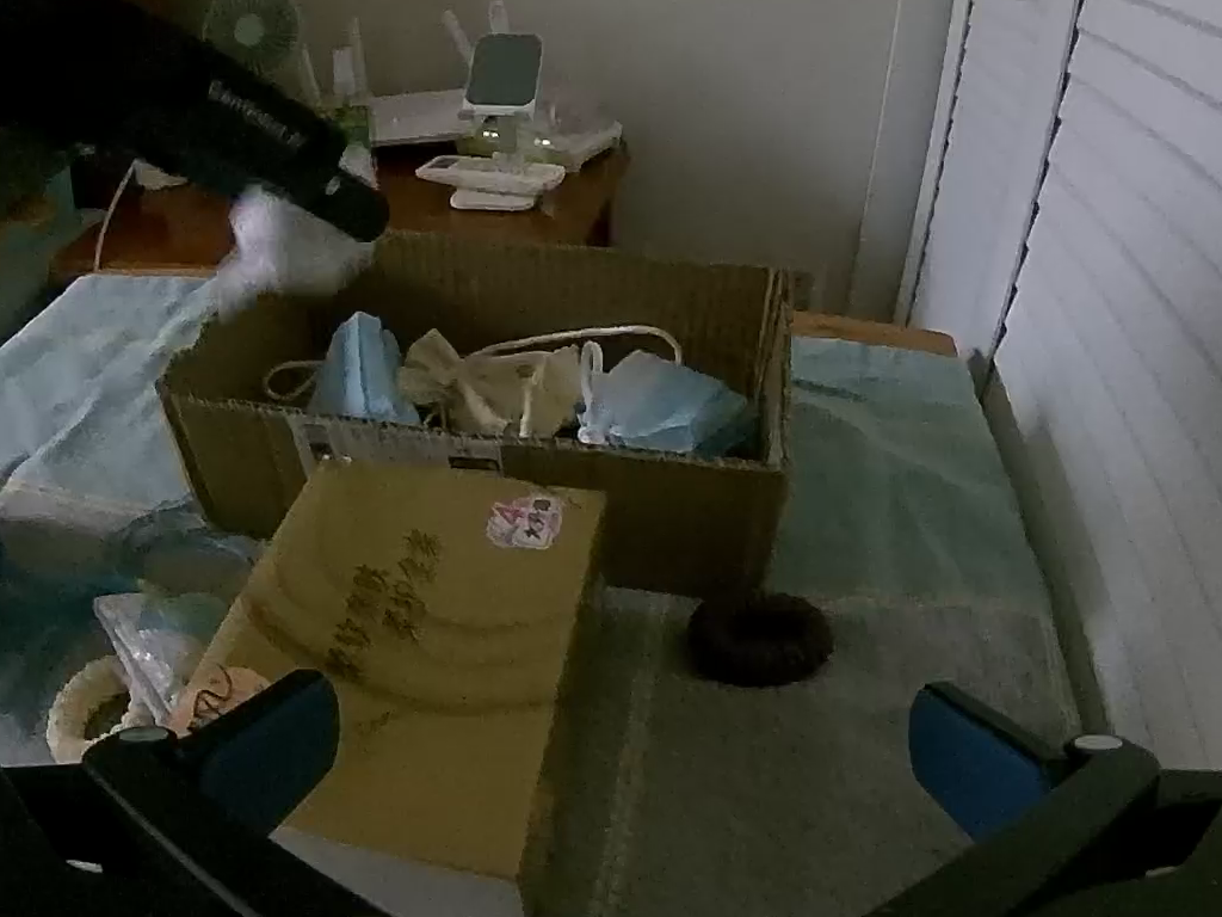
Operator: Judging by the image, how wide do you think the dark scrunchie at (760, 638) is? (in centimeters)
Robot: About 4.7 centimeters, judging by the image.
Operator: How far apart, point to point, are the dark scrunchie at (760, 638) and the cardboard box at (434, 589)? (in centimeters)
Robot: About 10.9 centimeters.
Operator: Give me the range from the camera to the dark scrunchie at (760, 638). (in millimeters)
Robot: 281 millimeters or so.
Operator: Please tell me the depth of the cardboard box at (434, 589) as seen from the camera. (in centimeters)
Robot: I'd say 22.9 centimeters.
